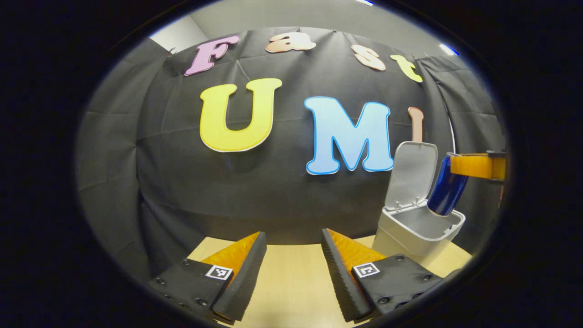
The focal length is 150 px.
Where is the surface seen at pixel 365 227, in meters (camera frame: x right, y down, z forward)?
(0.344, 0.313, 0.562)

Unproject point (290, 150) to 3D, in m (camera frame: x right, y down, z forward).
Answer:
(-0.002, -0.073, 0.514)

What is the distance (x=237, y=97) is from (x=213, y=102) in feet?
0.355

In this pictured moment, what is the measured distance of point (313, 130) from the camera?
51.0 centimetres

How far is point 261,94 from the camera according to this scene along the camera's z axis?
0.484 metres

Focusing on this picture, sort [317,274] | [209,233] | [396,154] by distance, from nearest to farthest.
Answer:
[396,154] < [317,274] < [209,233]

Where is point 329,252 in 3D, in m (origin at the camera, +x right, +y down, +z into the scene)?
(0.031, 0.077, 0.097)

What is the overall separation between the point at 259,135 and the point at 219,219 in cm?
43.2

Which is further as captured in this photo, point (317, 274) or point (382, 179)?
point (382, 179)

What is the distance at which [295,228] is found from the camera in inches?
21.60

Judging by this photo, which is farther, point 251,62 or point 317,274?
point 251,62

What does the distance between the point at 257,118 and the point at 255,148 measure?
4.90 inches

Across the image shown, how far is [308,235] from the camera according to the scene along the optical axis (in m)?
0.555

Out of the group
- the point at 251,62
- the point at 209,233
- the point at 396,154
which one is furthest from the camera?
the point at 209,233

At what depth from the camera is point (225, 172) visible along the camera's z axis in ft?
1.681

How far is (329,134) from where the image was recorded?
507 millimetres

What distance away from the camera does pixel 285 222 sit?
54.4 centimetres

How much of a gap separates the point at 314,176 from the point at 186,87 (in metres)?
0.769

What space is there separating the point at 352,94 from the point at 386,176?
0.429m

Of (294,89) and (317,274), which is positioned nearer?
(317,274)

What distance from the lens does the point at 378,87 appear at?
0.500 m

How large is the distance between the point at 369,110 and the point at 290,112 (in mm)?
334

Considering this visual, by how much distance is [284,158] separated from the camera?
516 mm
